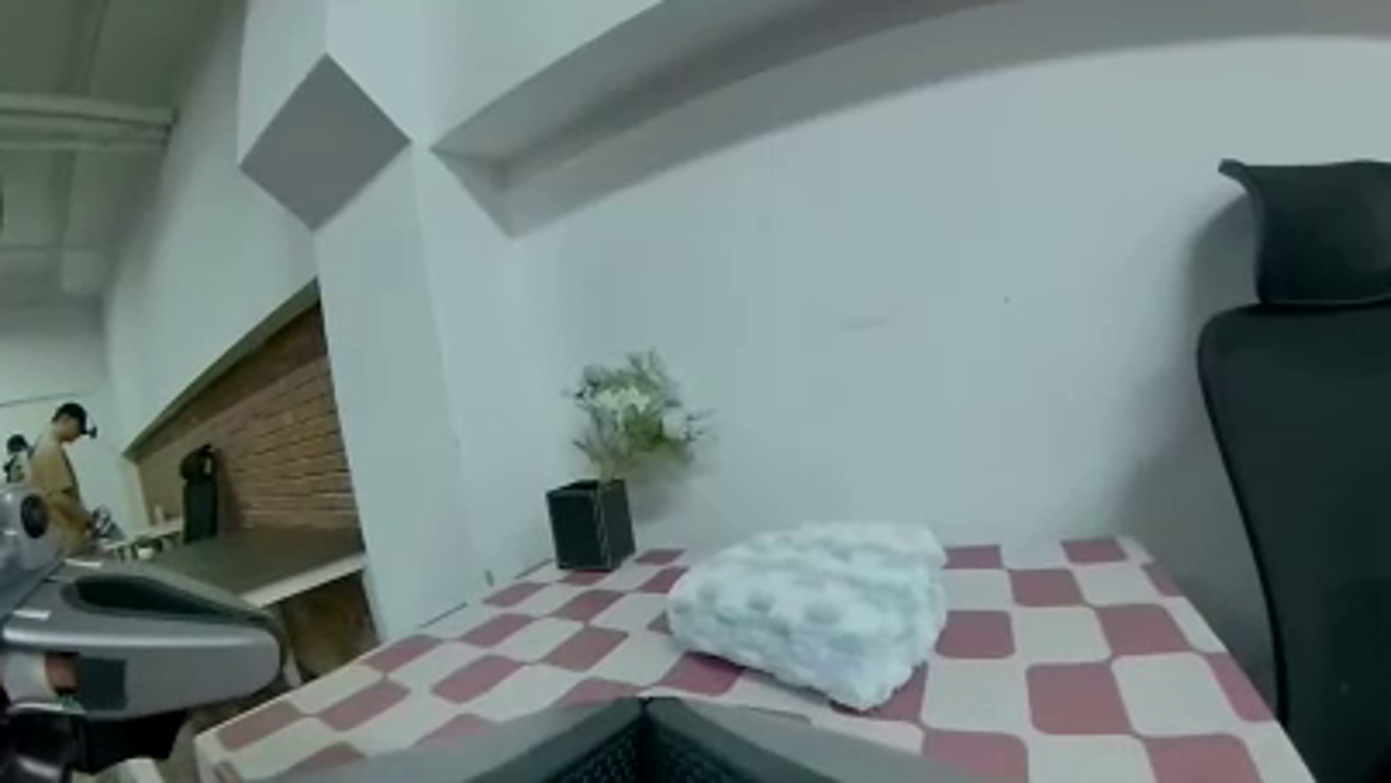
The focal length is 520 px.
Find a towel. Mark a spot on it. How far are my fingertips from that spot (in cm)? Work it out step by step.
Where the fingertips would meet: pixel (608, 690), depth ≈ 10.7 cm
Towel: pixel (819, 601), depth ≈ 35.0 cm
Forward = object depth - fingertip depth = 35.0 - 10.7 = 24.3 cm
Right of the fingertips ≈ 13.4 cm
Down from the fingertips ≈ 5.8 cm
Total distance = √(forward² + right² + down²) = √(24.3² + 13.4² + 5.8²) = 28.3 cm
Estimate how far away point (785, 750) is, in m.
0.081
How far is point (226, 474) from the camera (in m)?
2.201
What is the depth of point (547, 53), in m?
0.634
